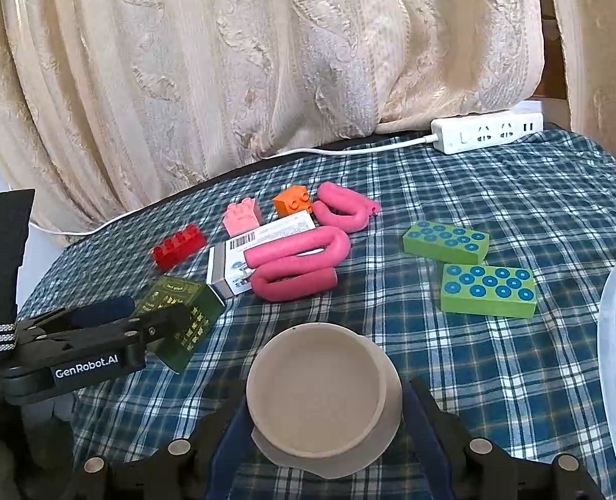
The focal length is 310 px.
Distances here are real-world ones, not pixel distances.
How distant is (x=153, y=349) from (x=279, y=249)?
0.390ft

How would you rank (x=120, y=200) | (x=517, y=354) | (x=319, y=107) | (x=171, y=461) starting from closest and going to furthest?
1. (x=171, y=461)
2. (x=517, y=354)
3. (x=319, y=107)
4. (x=120, y=200)

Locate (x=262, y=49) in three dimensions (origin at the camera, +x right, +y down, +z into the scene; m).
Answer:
(-0.076, -0.321, 0.417)

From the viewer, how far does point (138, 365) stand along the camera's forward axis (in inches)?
5.36

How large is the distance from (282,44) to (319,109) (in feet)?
0.392

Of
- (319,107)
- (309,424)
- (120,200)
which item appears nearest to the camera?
(309,424)

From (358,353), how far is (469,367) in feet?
0.269

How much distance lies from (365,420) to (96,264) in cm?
55.7

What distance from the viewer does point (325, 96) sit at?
0.418 m

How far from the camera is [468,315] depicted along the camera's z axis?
16.9 cm

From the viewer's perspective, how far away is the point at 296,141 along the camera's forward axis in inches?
20.46

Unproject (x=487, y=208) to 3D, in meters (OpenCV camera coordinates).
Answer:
(0.159, -0.044, 0.249)

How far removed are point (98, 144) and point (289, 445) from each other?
0.674 meters

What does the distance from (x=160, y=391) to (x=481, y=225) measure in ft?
0.931

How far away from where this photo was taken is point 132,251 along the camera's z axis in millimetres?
443

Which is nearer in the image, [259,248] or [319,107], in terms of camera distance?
[259,248]

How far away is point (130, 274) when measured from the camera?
378 mm

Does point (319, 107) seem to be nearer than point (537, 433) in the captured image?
No

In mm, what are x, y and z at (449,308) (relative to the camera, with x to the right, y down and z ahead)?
(85, 33, 172)

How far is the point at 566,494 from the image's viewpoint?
3.5cm

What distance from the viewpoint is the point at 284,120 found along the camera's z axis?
1.548ft

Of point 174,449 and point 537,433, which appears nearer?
point 174,449

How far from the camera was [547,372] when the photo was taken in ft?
0.390
